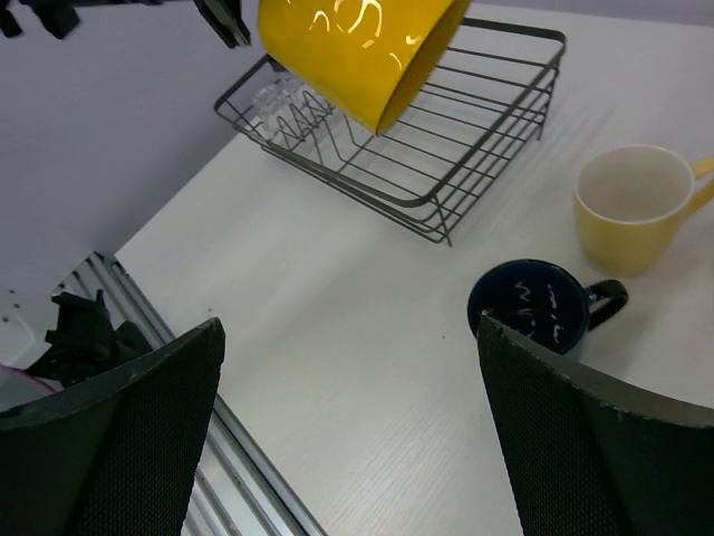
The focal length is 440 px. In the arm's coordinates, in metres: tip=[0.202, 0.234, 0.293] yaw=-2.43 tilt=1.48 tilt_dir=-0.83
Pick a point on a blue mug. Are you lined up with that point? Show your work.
Blue mug: pixel (531, 296)
Where the gripper would land if lowered vertically: (473, 471)
Offset right in the picture ≈ 0.078 m
Offset up in the picture ≈ 0.126 m
Picture right, in the arm's axes = (cos(yaw), sin(yaw)) = (cos(-2.43), sin(-2.43)) = (-0.757, -0.653)
Picture up, in the arm's axes = (-sin(yaw), cos(yaw)) = (0.653, -0.757)
Move = offset right × picture right + offset up × picture up = 0.078 × (-0.757, -0.653) + 0.126 × (0.653, -0.757) = (0.023, -0.146) m
Target = tip + move = (0.202, 0.234) + (0.023, -0.146) = (0.225, 0.088) m
Length of the move = √(0.023² + (-0.146)²) = 0.148 m
Lined up (within 0.02 m)? 0.148 ≥ 0.02, so no
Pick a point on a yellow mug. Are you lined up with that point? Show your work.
Yellow mug: pixel (638, 194)
Where the gripper would land if lowered vertically: (473, 471)
Offset right in the picture ≈ 0.182 m
Offset up in the picture ≈ 0.191 m
Picture right, in the arm's axes = (cos(yaw), sin(yaw)) = (cos(-2.43), sin(-2.43)) = (-0.757, -0.653)
Picture up, in the arm's axes = (-sin(yaw), cos(yaw)) = (0.653, -0.757)
Move = offset right × picture right + offset up × picture up = 0.182 × (-0.757, -0.653) + 0.191 × (0.653, -0.757) = (-0.013, -0.263) m
Target = tip + move = (0.202, 0.234) + (-0.013, -0.263) = (0.189, -0.029) m
Length of the move = √((-0.013)² + (-0.263)²) = 0.263 m
Lined up (within 0.02 m)? 0.263 ≥ 0.02, so no
